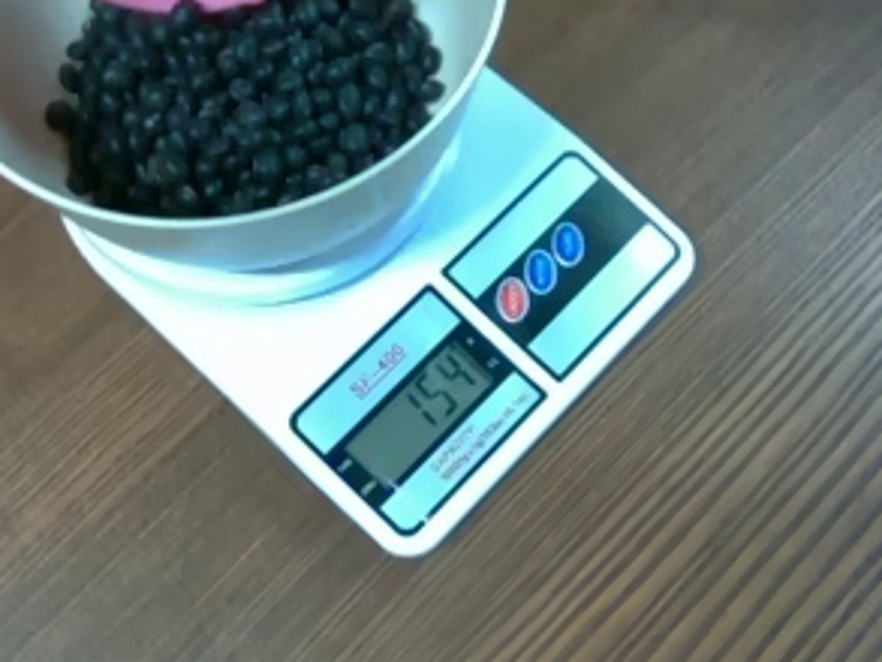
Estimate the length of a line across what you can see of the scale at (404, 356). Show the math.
Actual size ≈ 14.9 cm
Opposite edges: (236, 404), (528, 104)
Apparent size = sqrt((528 - 236)^2 + (404 - 104)^2) = 419 px
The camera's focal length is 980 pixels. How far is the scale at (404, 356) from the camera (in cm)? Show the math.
Depth = focal length * actual size / apparent size = 980 * 14.9 / 419 = 34.8 cm
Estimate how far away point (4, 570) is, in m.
0.323
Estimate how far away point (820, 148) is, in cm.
37.6
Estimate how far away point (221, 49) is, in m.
0.312
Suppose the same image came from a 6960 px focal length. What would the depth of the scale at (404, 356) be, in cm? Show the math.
Depth = focal length * actual size / apparent size = 6960 * 14.9 / 419 = 247.5 cm
